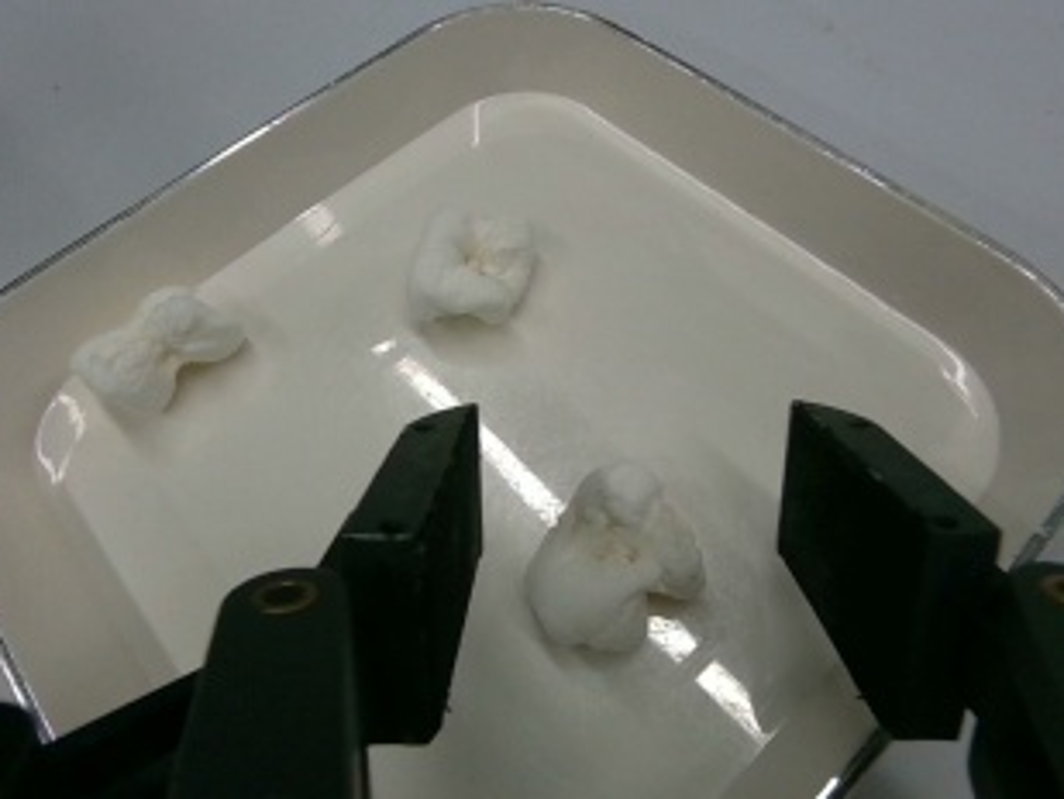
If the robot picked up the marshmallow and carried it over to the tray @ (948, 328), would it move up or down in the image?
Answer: Up.
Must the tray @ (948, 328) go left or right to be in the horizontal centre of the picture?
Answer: Left.
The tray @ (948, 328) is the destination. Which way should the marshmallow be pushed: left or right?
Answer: Right.
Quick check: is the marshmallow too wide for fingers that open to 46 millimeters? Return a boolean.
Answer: False
